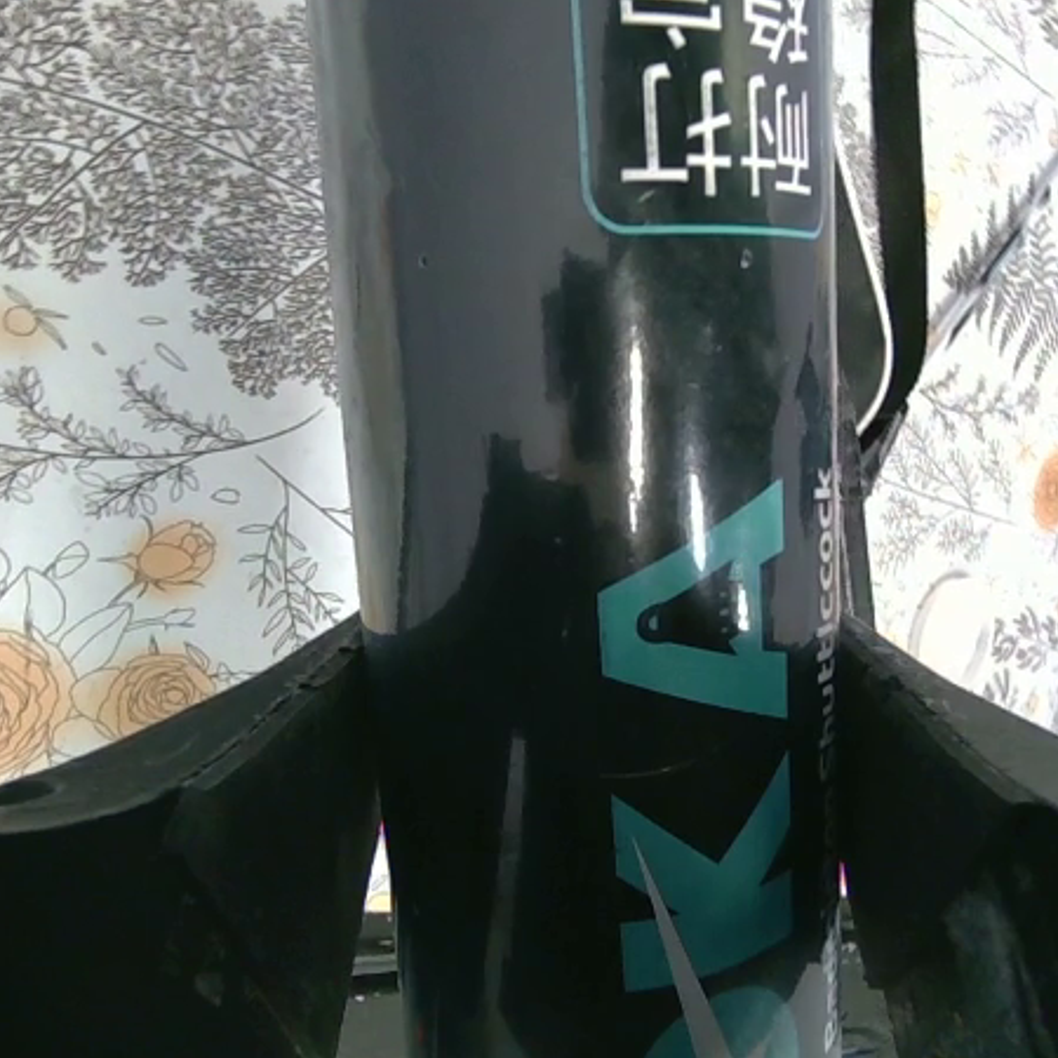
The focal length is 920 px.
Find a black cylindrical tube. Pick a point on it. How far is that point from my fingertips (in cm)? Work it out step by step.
Where the fingertips would meet: pixel (607, 624), depth: about 14.9 cm
Black cylindrical tube: pixel (581, 215), depth: about 9.1 cm
Forward = object depth - fingertip depth = 9.1 - 14.9 = -5.8 cm
Right of the fingertips: about -0.2 cm
Down from the fingertips: about -4.8 cm
Distance = sqrt(forward^2 + right^2 + down^2) = sqrt((-5.8)^2 + (-0.2)^2 + (-4.8)^2) = 7.5 cm
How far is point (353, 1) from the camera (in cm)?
9.5
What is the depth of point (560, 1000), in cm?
10.5
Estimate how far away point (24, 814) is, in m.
0.064
